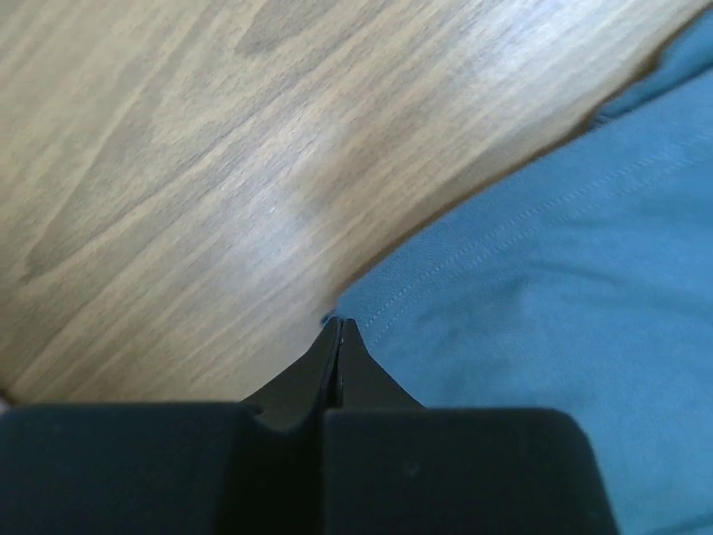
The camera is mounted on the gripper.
Camera distance of the spot at (191,354)?
a) 18cm
b) 8cm
Answer:
a
Camera distance of the spot at (300,489)?
a) 6cm
b) 12cm
Answer:
a
Camera distance of the spot at (90,351)?
a) 18cm
b) 31cm
Answer:
a
Camera distance of the spot at (114,81)?
a) 29cm
b) 15cm
Answer:
b
